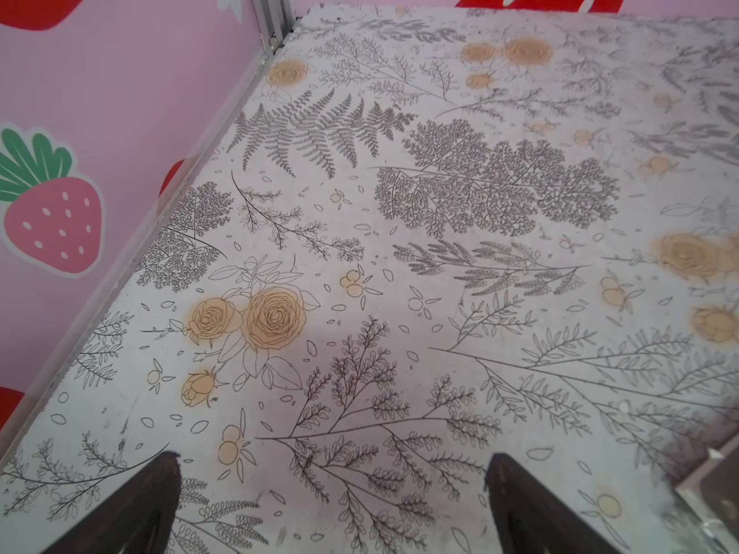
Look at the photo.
Query: I want to know how far the point at (423, 403) is from the camera. Report lengths in cm.
Result: 16 centimetres
Query: Please determine how far apart the point at (423, 403) and the point at (454, 102) are. Report lengths in cm.
Result: 23 centimetres
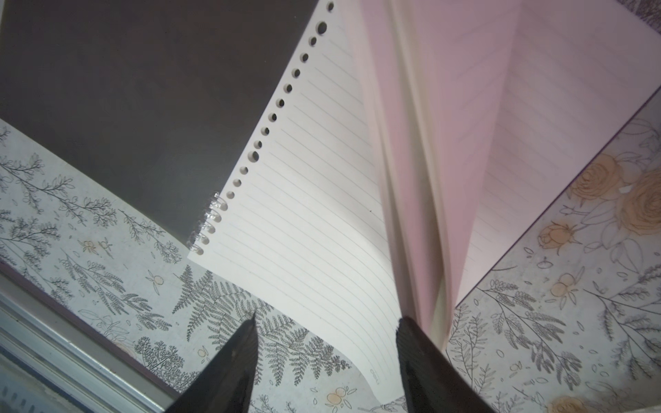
Query: I want to know how far the point at (513, 231) is from the camera. Report lengths in cm.
Result: 16 centimetres
Query: Please determine how far apart the point at (522, 181) and the point at (331, 369) are. Report lengths in cm.
Result: 20 centimetres
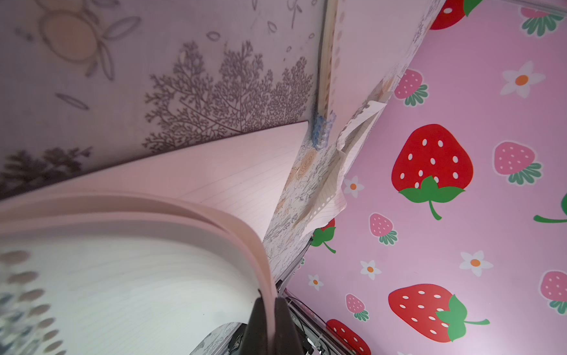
Query: I want to know how far the point at (130, 146) is from the camera. Report lengths in cm.
Result: 7 centimetres
Query: Please determine how far apart the point at (445, 19) and the point at (184, 152) are. Report lengths in cm.
Result: 64 centimetres
